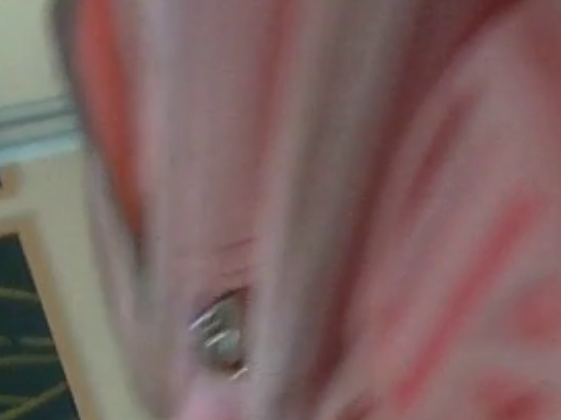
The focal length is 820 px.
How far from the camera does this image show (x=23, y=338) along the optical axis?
780 millimetres

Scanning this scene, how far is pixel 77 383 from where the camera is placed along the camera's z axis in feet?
2.54

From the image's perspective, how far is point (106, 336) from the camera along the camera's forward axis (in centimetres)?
79.1

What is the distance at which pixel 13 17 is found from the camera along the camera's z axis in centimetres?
68.7

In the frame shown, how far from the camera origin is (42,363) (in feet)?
2.54
